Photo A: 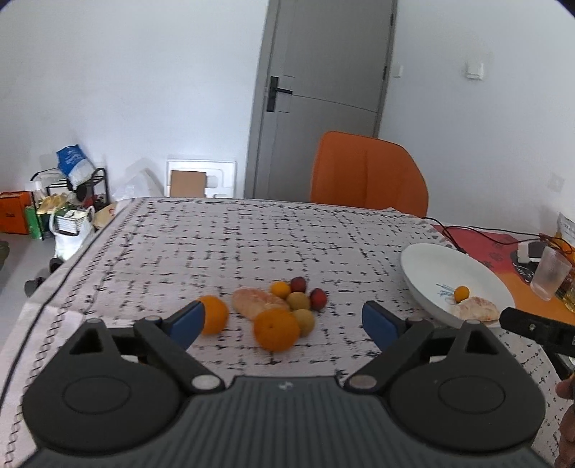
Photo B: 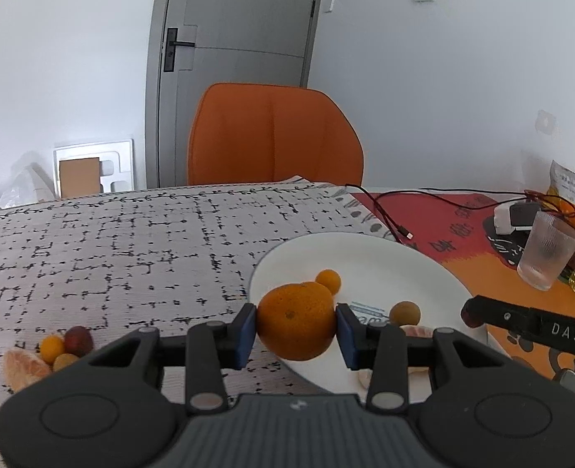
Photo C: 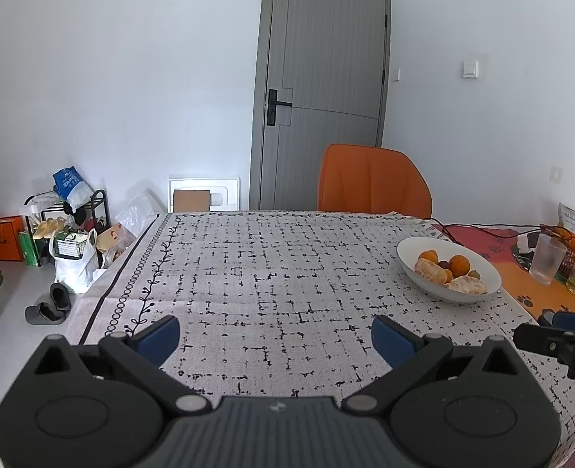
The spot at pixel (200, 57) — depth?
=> 148.1 centimetres.
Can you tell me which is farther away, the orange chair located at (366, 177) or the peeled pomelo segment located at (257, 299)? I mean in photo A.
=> The orange chair.
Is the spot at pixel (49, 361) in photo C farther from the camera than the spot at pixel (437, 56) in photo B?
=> No.
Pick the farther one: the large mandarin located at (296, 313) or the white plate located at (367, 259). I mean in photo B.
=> The white plate.
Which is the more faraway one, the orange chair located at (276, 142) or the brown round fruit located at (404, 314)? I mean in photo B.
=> The orange chair.
